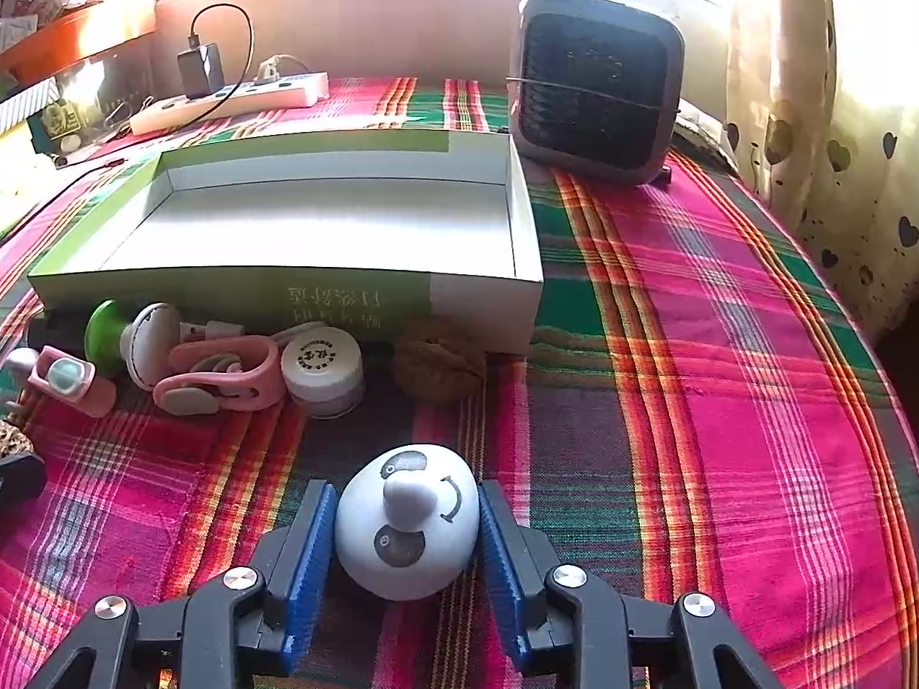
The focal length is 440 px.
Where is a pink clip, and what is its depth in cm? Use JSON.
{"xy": [229, 381], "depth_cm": 13.9}
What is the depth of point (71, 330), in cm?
15.4
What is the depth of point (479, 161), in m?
0.241
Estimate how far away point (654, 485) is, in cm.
12.7
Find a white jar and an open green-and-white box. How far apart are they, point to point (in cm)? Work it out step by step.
White jar: pixel (323, 367), depth ≈ 14.0 cm
Open green-and-white box: pixel (286, 277), depth ≈ 14.7 cm
Gap in the image plane ≈ 3.5 cm
Depth gap = 14.7 − 14.0 = 0.7 cm
Distance = √(gap in the image plane² + depth gap²) = √(3.5² + 0.7²) = 3.6 cm
